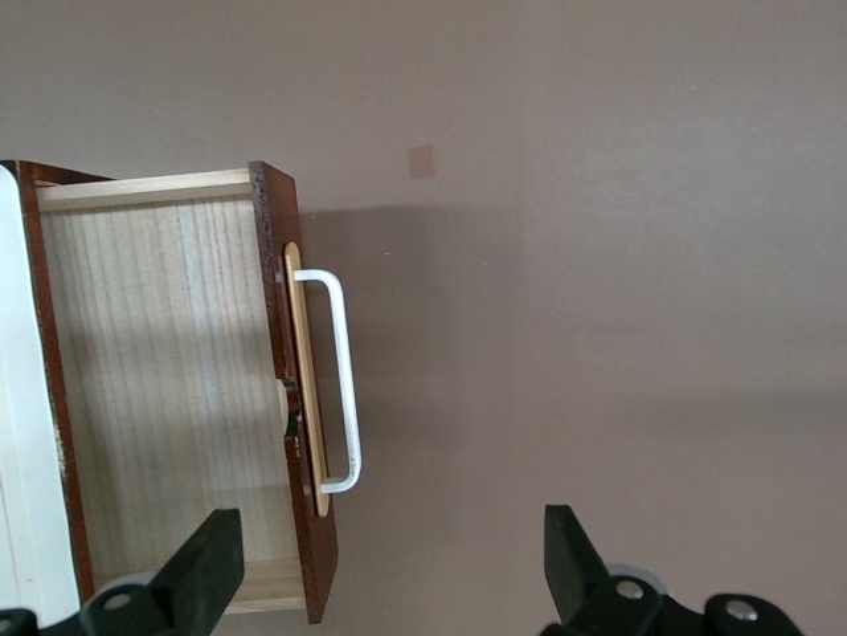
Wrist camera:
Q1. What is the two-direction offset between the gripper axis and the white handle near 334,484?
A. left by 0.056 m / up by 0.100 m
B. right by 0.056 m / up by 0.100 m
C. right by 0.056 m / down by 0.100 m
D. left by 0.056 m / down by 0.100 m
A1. D

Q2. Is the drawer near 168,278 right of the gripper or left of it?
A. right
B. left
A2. B

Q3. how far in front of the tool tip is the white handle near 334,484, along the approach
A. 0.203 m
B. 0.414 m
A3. A

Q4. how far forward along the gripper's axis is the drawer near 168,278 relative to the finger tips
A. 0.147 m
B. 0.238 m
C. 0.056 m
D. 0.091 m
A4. B

